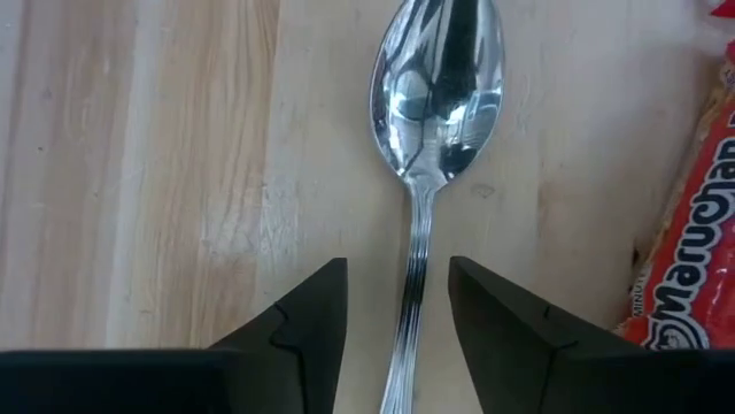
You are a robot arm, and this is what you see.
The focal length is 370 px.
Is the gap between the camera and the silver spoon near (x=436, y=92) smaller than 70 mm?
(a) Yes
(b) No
b

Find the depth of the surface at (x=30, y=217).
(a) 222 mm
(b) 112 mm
b

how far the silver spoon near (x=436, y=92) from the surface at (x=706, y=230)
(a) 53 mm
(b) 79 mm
b

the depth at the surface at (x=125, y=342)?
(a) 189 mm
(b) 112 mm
b

